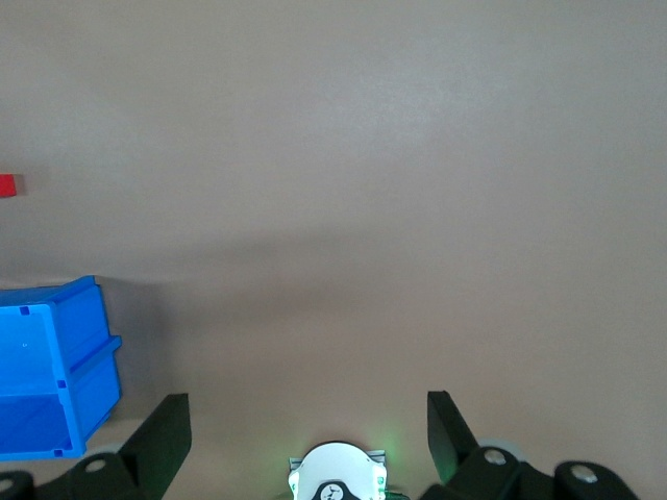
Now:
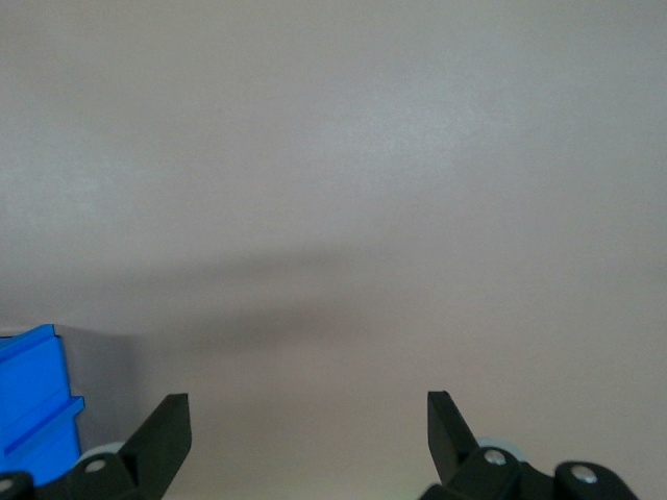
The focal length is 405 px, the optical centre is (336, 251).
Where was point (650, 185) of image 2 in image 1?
[588, 154]
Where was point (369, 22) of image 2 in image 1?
[355, 16]
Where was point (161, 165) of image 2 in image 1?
[181, 139]
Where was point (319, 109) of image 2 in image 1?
[314, 91]
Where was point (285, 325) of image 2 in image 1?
[287, 273]
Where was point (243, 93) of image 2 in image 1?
[249, 77]
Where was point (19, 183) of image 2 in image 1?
[60, 156]
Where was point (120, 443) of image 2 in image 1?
[152, 374]
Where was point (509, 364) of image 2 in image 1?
[472, 303]
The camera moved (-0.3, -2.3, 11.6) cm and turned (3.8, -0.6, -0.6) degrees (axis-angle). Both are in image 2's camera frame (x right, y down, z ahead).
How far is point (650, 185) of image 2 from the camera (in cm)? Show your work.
Match in image 1: (588, 154)
Lens distortion: small
Without the rotation = (588, 154) rotated by (-3.8, 0.6, 0.6) degrees = (591, 184)
Parallax in x = 591 - 650 = -59 px
Pixels from centre = 591 - 336 = 255 px
Depth = (focal length * move right - pixels from centre * move ahead) / parallax = (405 * (-0.3) - 255 * 11.6) / (-59) = (-121.5 - 2958) / (-59) = -3079.5 / (-59) = 52.2 cm
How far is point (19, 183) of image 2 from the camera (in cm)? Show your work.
Match in image 1: (60, 156)
Lens distortion: small
Without the rotation = (60, 156) rotated by (-3.8, 0.6, 0.6) degrees = (71, 182)
Parallax in x = 71 - 19 = 52 px
Pixels from centre = 71 - 336 = -265 px
Depth = (focal length * move right - pixels from centre * move ahead) / parallax = (405 * (-0.3) - (-265) * 11.6) / 52 = (-121.5 - (-3074)) / 52 = 2952.5 / 52 = 56.8 cm
